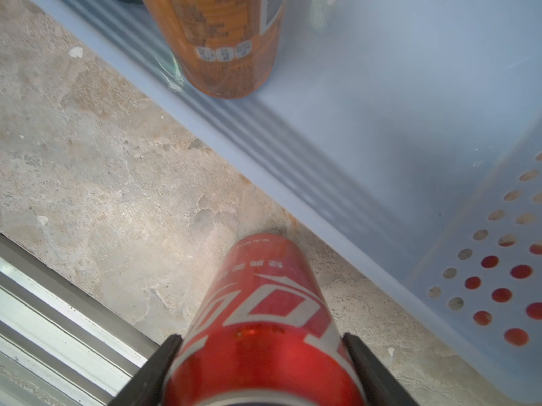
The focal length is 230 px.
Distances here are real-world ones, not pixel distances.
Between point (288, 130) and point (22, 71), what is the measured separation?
18.3cm

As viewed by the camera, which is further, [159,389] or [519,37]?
[519,37]

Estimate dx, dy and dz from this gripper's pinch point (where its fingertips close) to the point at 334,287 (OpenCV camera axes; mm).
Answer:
(50, 4, 78)

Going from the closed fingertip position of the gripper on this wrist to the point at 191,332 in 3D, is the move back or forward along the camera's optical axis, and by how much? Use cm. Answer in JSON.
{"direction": "back", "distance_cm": 2.3}

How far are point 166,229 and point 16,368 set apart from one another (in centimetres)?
15.0

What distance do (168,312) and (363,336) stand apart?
0.492 feet

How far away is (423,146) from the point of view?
0.169 metres

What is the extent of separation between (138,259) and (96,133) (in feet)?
0.285

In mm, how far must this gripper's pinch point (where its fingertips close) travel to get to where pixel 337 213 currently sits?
102

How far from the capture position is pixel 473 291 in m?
0.130

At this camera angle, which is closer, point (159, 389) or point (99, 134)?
point (159, 389)

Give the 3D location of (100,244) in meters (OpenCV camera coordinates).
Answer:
(-0.124, 0.028, 0.159)

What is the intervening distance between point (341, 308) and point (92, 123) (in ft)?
0.714

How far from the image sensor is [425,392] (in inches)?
7.11

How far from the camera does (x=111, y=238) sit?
0.160m

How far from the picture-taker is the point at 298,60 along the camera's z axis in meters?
0.162

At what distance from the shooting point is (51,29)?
0.151 meters

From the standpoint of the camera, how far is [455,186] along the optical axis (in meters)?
0.170

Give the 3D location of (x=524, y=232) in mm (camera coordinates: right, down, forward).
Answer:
(136, 15, 128)

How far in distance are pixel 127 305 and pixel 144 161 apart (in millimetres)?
100

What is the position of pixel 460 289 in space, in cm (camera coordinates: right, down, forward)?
(11.1, 4.8, 13.7)

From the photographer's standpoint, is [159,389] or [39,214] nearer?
[159,389]

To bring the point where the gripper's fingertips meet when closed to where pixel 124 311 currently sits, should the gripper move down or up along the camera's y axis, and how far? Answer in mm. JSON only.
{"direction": "down", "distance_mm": 21}

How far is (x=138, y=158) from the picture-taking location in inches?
6.22

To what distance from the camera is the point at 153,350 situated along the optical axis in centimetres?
16.5
